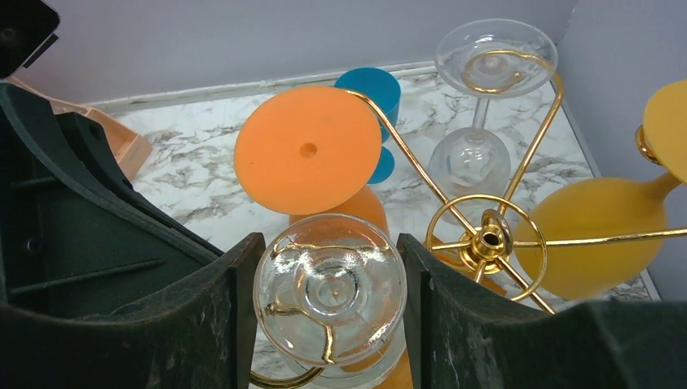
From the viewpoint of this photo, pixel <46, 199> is 5 in away.
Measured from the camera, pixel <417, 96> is 25 in away.
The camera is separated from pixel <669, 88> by 7 in.
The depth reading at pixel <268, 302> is 5 in.
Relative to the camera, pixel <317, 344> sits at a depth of 5 in.
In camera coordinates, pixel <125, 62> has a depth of 25 in.
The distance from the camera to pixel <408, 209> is 21 in.
